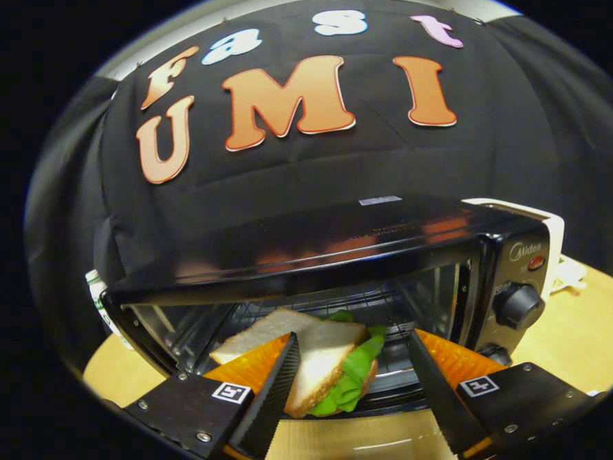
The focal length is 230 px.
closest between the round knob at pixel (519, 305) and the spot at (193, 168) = The round knob at pixel (519, 305)
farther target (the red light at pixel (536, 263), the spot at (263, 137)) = The spot at (263, 137)
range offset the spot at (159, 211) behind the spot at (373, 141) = 11.2cm
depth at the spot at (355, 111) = 47.6cm
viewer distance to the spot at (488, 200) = 27.9cm
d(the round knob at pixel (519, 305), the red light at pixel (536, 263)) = 3.1cm
